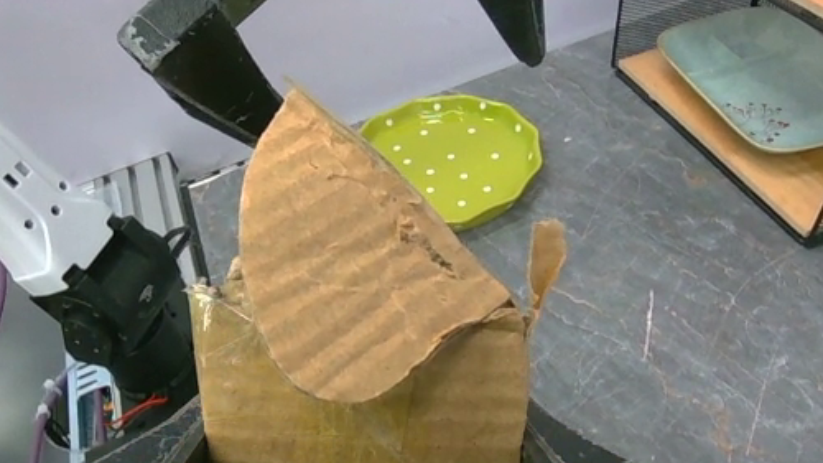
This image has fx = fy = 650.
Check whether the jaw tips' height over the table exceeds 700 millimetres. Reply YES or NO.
NO.
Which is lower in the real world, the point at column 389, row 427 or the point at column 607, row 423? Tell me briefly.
The one that's lower is the point at column 607, row 423.
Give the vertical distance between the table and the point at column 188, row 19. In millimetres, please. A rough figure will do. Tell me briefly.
Measured up from the table, the point at column 188, row 19 is at 357 millimetres.
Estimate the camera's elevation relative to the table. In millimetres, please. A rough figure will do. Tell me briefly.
The lens's height over the table is 415 millimetres.
